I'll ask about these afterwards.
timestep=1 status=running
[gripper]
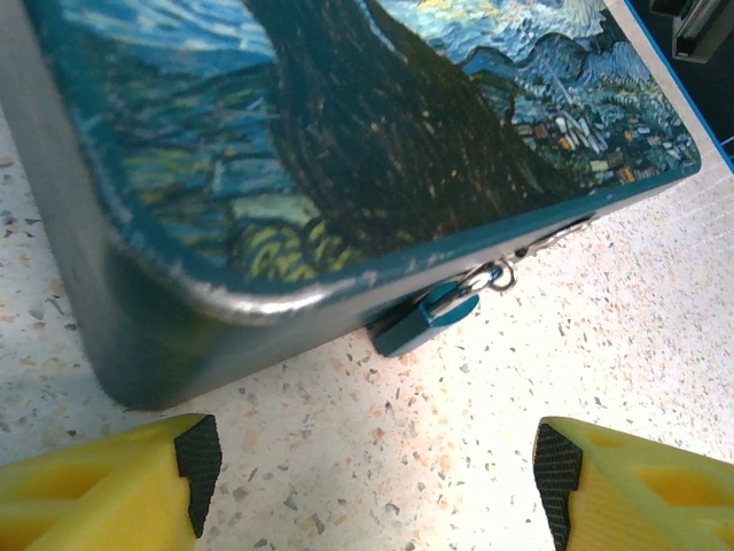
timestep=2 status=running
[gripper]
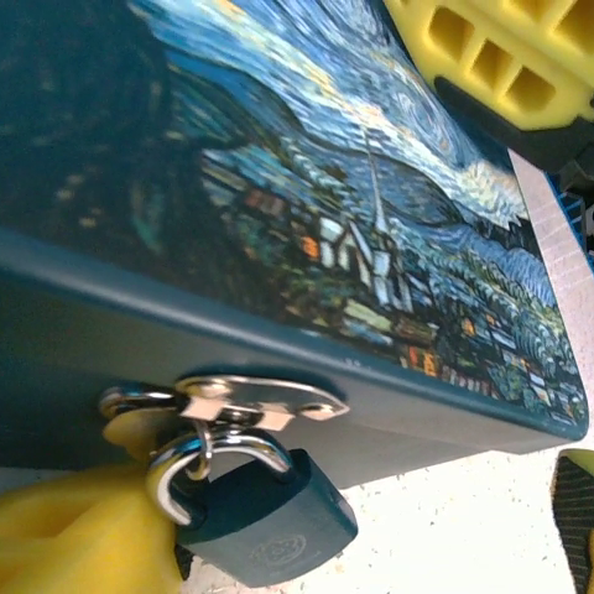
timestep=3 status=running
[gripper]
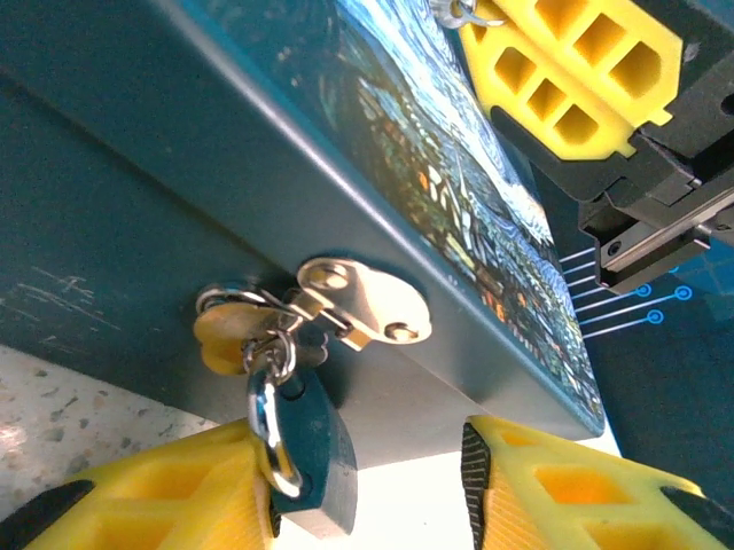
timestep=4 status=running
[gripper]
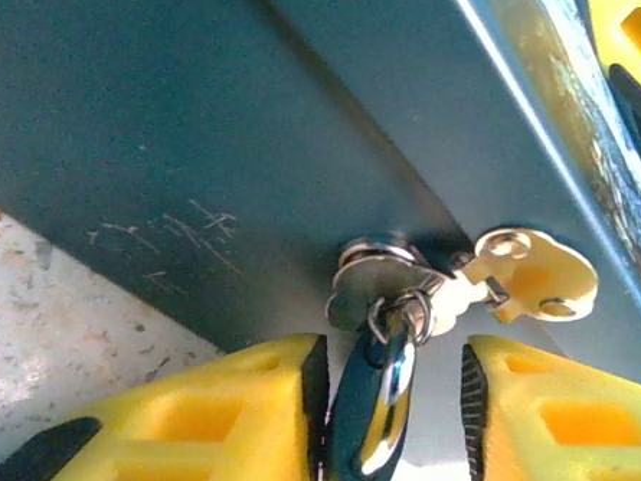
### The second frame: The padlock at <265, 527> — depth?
7.4 centimeters

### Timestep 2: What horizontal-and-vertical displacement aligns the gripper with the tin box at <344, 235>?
Left by 0.5 centimeters and up by 5.0 centimeters

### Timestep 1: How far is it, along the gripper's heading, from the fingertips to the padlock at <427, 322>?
2.9 centimeters

